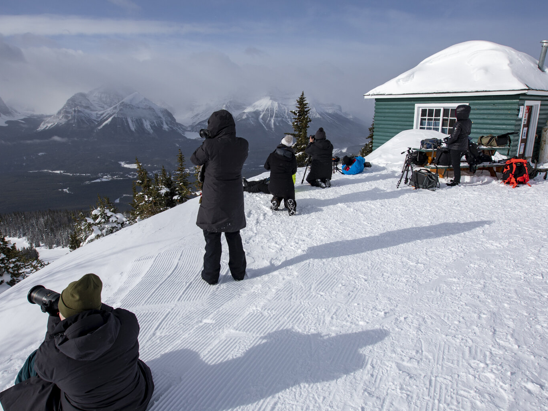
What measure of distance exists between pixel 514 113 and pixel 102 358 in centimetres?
1598

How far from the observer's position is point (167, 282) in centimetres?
442

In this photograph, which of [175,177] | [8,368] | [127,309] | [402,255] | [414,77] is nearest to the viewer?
[8,368]

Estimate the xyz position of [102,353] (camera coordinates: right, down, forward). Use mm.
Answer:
(-1045, 895, 1983)

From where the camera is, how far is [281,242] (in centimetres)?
565

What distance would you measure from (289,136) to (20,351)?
540 centimetres

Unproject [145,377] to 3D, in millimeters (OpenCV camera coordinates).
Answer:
(-963, 1280, 2463)

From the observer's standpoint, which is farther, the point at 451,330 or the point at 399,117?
the point at 399,117

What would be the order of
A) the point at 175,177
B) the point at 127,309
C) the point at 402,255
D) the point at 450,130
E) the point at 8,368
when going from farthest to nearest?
the point at 175,177 → the point at 450,130 → the point at 402,255 → the point at 127,309 → the point at 8,368

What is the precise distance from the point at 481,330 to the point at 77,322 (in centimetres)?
340

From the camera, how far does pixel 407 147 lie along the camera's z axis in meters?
13.2

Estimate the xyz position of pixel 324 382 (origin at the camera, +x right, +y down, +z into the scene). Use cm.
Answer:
(39, 139, 267)

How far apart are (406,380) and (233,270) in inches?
92.5

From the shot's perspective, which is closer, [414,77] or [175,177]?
[414,77]

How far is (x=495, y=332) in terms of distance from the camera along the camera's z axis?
3.20m

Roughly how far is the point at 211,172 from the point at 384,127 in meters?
14.9

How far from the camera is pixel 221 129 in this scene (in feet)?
12.9

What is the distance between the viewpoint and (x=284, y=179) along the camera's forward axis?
6815 millimetres

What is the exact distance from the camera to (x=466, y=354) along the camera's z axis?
2935 mm

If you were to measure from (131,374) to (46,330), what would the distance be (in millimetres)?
2333

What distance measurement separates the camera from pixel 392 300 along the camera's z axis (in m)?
3.84

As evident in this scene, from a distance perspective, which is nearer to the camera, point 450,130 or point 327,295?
point 327,295

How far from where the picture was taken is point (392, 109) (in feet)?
54.3
